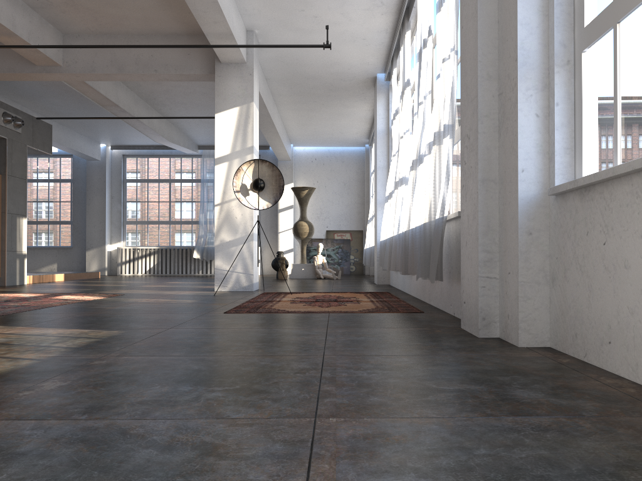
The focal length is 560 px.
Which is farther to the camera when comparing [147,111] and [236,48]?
[147,111]

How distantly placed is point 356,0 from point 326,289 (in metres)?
4.22

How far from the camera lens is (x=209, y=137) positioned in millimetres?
15865

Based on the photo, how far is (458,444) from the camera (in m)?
1.45

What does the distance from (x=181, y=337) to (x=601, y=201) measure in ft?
8.10

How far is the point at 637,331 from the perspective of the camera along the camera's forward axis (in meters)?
2.17

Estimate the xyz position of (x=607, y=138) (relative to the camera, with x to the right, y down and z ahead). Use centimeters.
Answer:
(125, -54, 264)

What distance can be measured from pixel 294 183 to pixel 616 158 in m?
15.2

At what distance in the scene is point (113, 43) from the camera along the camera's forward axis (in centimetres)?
858

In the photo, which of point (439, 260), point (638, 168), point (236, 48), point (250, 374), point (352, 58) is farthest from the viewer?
point (352, 58)

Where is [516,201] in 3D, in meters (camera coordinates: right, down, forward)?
(0.96, -0.29, 3.09)

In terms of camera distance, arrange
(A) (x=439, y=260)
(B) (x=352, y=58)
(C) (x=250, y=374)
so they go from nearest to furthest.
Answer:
1. (C) (x=250, y=374)
2. (A) (x=439, y=260)
3. (B) (x=352, y=58)

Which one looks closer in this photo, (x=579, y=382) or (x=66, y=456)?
(x=66, y=456)

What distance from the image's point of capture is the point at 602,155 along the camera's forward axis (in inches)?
106

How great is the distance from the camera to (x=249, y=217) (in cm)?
842

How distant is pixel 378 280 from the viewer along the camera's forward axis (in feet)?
34.5

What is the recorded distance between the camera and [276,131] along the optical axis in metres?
13.0

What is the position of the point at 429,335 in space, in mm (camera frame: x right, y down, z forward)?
(541, 526, 3522)

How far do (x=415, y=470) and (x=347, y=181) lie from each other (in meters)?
16.3

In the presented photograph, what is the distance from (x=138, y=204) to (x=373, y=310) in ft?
45.7

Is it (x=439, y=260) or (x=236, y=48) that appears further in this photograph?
(x=236, y=48)

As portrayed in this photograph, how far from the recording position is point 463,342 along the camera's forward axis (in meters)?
3.23

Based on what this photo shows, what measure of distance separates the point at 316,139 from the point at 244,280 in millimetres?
8601
